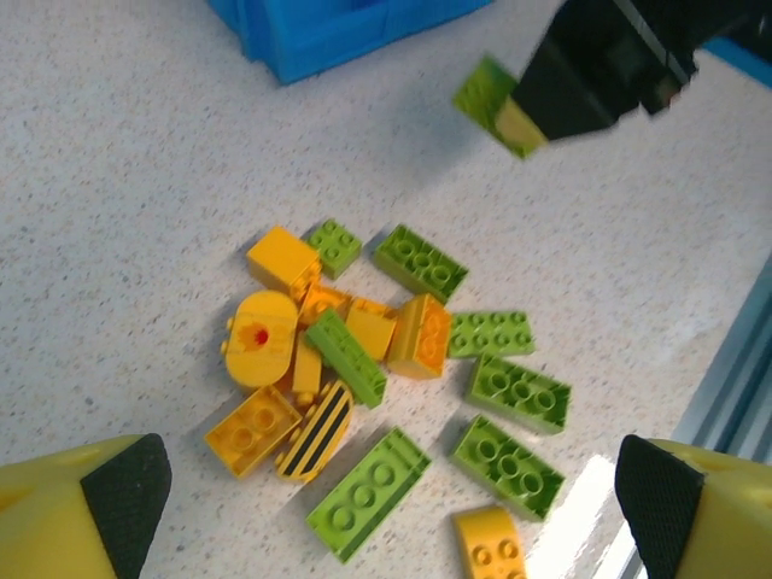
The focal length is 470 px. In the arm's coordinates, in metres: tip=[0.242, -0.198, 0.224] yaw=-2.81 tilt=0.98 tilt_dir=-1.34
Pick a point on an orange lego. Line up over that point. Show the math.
Orange lego: at (243, 440)
Spot straight below the gripper: (339, 515)
Error right in the picture: about -0.058 m
Error up in the picture: about 0.038 m
Picture right, in the arm's axes = (cos(yaw), sin(yaw)) = (cos(-2.81), sin(-2.81)) = (-0.946, -0.326)
Picture up, in the arm's axes = (-sin(yaw), cos(yaw)) = (0.326, -0.946)
Move = error right * picture right + error up * picture up = -0.058 * (-0.946, -0.326) + 0.038 * (0.326, -0.946) = (0.067, -0.017) m
New position = tip + move = (0.242, -0.198) + (0.067, -0.017) = (0.309, -0.215) m
Distance to move = sqrt(0.067^2 + (-0.017)^2) = 0.069 m
Lined up before moving (within 0.02 m)? 0.069 >= 0.02, so no
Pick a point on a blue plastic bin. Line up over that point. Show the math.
Blue plastic bin: at (302, 36)
Spot straight below the gripper: (339, 515)
Error right in the picture: about -0.055 m
Error up in the picture: about 0.353 m
Picture right, in the arm's axes = (cos(yaw), sin(yaw)) = (cos(-2.81), sin(-2.81)) = (-0.946, -0.326)
Picture up, in the arm's axes = (-sin(yaw), cos(yaw)) = (0.326, -0.946)
Move = error right * picture right + error up * picture up = -0.055 * (-0.946, -0.326) + 0.353 * (0.326, -0.946) = (0.167, -0.316) m
New position = tip + move = (0.242, -0.198) + (0.167, -0.316) = (0.409, -0.514) m
Distance to move = sqrt(0.167^2 + (-0.316)^2) = 0.357 m
Lined up before moving (within 0.02 m)? 0.357 >= 0.02, so no
